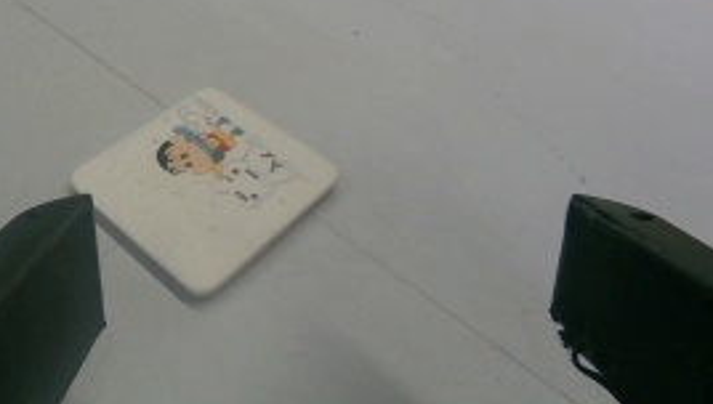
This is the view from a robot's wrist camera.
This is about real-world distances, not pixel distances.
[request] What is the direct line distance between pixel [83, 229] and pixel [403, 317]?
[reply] 3.5 inches.
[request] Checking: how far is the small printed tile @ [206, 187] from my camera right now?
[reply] 6.3 inches.
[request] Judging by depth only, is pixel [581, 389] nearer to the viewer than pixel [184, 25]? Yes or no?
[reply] Yes.
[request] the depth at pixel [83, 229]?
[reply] 3.4 inches.
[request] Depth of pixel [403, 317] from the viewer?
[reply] 5.9 inches.
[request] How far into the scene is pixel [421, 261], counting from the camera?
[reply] 6.4 inches.
